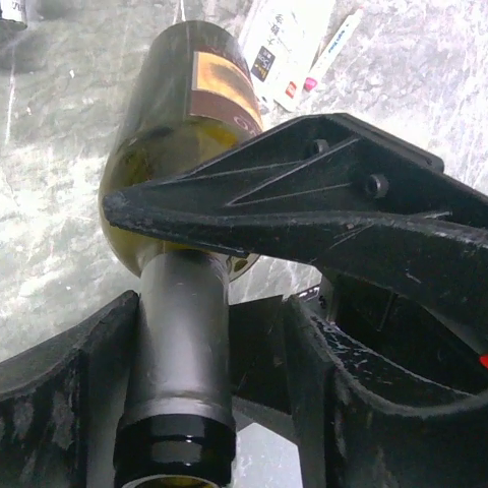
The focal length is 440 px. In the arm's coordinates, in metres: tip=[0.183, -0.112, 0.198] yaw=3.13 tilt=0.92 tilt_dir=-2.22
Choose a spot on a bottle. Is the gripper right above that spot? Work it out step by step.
Bottle: at (192, 116)
Where the gripper would land: (47, 227)
Gap right in the image ≈ 0.006 m
Gap up in the image ≈ 0.062 m
Image right, in the arm's axes = (cos(yaw), sin(yaw)) = (cos(3.13), sin(3.13)) = (-1.000, 0.012)
Image up, in the arm's axes = (-sin(yaw), cos(yaw)) = (-0.012, -1.000)
Move = gap right × image right + gap up × image up = 0.006 × (-1.000, 0.012) + 0.062 × (-0.012, -1.000) = (-0.007, -0.062) m
Target = tip + move = (0.183, -0.112) + (-0.007, -0.062) = (0.176, -0.174) m
Distance to move = √((-0.007)² + (-0.062)²) = 0.062 m
Lined up (within 0.02 m)? 0.062 ≥ 0.02, so no
